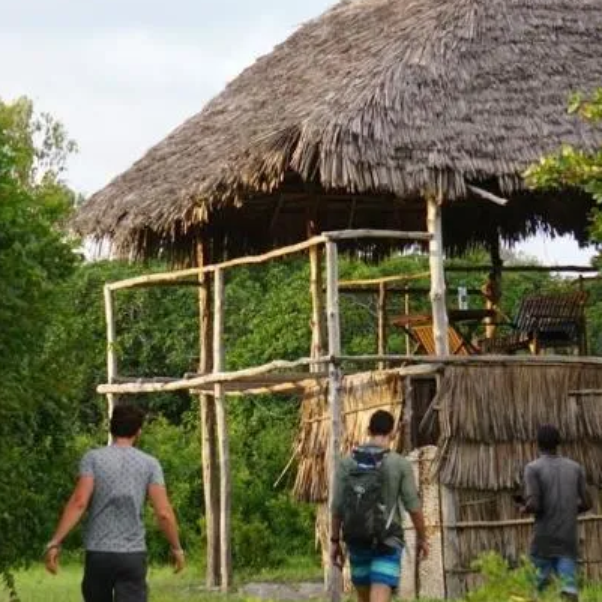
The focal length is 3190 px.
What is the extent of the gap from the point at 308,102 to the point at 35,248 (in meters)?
10.9

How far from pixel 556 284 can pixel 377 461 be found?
103 ft

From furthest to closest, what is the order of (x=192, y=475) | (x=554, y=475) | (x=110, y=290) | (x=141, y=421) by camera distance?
(x=192, y=475), (x=110, y=290), (x=554, y=475), (x=141, y=421)

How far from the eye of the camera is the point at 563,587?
17752 mm

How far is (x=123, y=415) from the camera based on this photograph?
15151 millimetres

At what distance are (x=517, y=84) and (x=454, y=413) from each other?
10.6 ft

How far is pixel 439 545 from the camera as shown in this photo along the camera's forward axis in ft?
88.6

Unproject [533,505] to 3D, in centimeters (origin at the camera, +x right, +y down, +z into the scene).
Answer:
(139, 122, 1908)

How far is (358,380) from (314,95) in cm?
296

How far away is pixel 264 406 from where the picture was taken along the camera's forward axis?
43.8 metres

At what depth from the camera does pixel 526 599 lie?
11791 millimetres

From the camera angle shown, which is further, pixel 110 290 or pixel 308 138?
pixel 110 290

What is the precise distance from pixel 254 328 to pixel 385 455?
26927 millimetres

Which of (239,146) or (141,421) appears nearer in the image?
(141,421)

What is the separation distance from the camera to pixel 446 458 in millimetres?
26649

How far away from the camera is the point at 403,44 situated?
91.5 feet

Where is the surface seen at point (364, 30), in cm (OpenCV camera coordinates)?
(62, -264, 3121)

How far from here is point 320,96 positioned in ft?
91.0

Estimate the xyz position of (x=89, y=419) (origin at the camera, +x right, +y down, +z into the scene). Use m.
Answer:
(-3.21, 1.80, 48.28)

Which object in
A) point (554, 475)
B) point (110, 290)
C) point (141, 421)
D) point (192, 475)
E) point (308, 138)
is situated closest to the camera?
point (141, 421)

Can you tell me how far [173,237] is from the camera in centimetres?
3122

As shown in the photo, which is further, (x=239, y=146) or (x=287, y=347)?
(x=287, y=347)

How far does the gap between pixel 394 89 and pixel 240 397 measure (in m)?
16.7
